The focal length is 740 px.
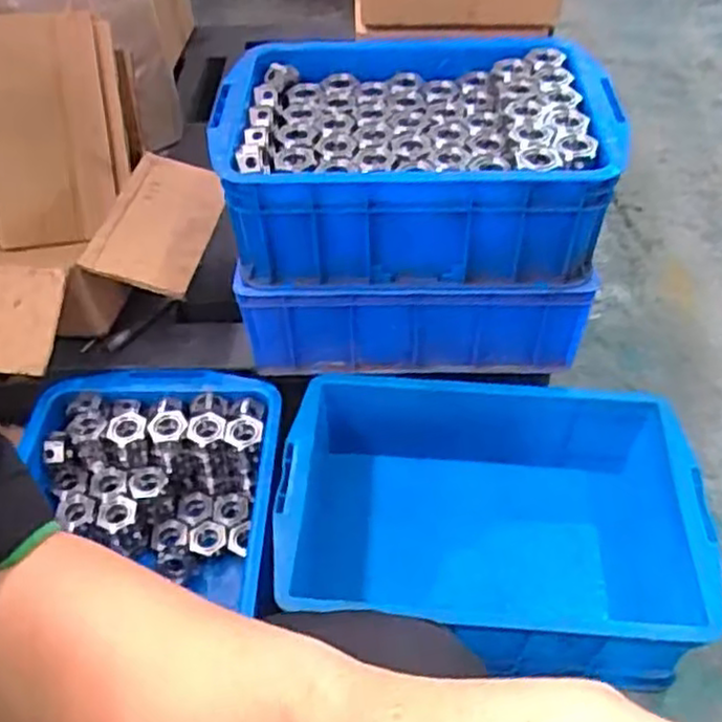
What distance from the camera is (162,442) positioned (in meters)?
0.903

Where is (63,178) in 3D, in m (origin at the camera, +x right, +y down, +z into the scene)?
(-0.406, -0.249, 1.012)

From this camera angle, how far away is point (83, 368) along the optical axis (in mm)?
960

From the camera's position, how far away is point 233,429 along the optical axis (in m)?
0.908

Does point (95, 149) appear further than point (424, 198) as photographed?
Yes

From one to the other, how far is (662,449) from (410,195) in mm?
431

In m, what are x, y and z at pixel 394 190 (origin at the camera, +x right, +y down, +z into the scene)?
(0.033, -0.170, 0.739)

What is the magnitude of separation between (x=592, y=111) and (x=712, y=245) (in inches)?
26.01

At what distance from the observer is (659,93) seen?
5.783 ft

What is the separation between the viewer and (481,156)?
79.5 cm

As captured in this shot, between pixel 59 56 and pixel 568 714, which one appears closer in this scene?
pixel 568 714

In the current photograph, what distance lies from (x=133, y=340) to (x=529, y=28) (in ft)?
2.175

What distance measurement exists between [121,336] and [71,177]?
0.775 ft

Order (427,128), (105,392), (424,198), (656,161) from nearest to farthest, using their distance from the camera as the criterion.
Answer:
(424,198) → (427,128) → (105,392) → (656,161)

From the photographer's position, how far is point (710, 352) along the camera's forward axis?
1.162 meters

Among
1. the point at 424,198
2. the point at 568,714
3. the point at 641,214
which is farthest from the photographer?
the point at 641,214

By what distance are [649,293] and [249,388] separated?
736 millimetres

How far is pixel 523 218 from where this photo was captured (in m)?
0.757

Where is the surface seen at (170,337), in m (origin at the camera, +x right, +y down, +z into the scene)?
(-0.254, -0.031, 0.988)

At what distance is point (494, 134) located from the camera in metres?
0.838

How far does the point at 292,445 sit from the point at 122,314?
322 millimetres

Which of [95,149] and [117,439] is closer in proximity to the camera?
[117,439]

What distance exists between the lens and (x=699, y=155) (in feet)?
5.263
